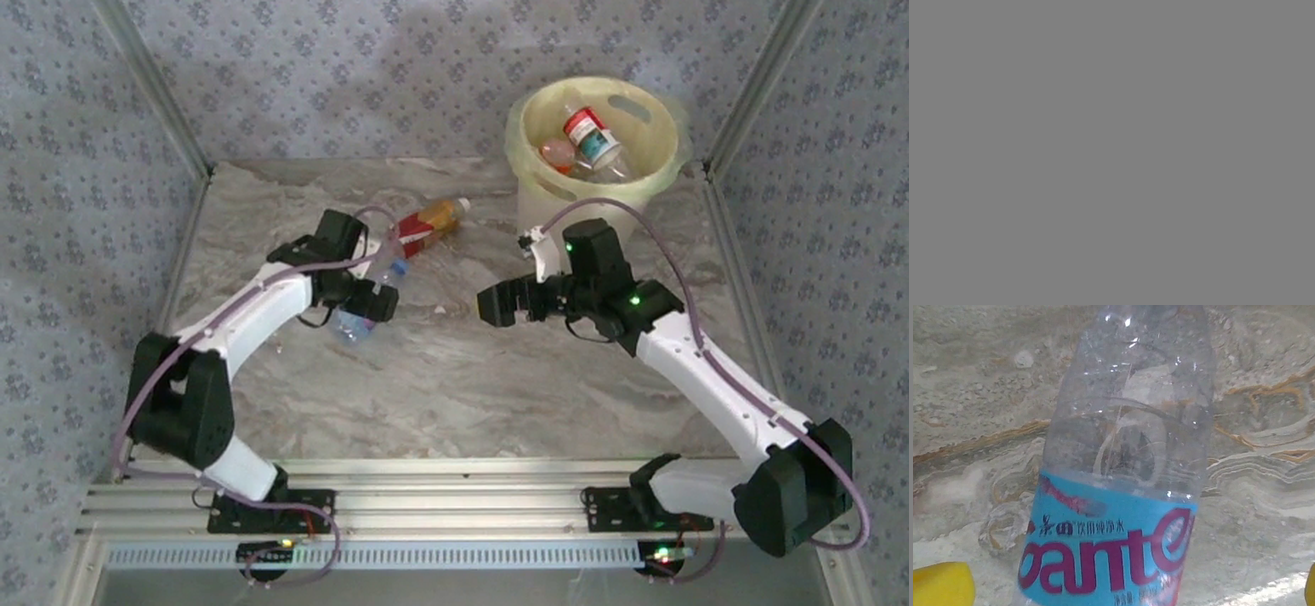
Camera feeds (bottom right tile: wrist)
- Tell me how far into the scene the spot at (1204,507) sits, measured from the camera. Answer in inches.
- 7.3 in
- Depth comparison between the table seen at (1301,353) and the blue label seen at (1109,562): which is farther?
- the table
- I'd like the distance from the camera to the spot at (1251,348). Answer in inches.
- 7.1 in
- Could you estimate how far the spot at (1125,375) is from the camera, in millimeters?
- 138 mm
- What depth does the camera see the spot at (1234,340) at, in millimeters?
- 180 mm
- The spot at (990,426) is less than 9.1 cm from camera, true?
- no
